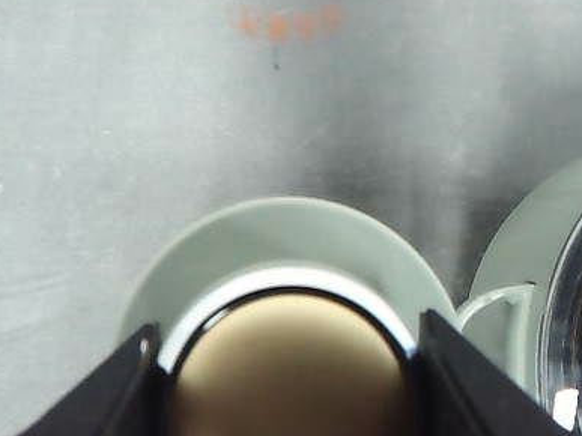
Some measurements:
For this image, determine the depth of point <475, 160>.
A) 27 centimetres B) 17 centimetres C) 44 centimetres D) 71 centimetres
Answer:
C
Depth-wise, point <390, 361> or point <90, 6>: which comes first?
A) point <390, 361> B) point <90, 6>
Answer:
A
What is the true 3D distance from point <390, 361> to point <576, 136>?
A) 23 centimetres B) 37 centimetres C) 14 centimetres
Answer:
B
Kindly provide the distance between point <90, 6> and point <566, 232>.
A) 19 centimetres B) 11 centimetres C) 33 centimetres D) 59 centimetres
Answer:
C
Can you see whether point <576, 136> or point <417, 287> is farther from the camera?
A) point <576, 136> B) point <417, 287>
Answer:
A
Find the depth of point <566, 232>.
A) 46 centimetres B) 20 centimetres C) 13 centimetres D) 30 centimetres
Answer:
D
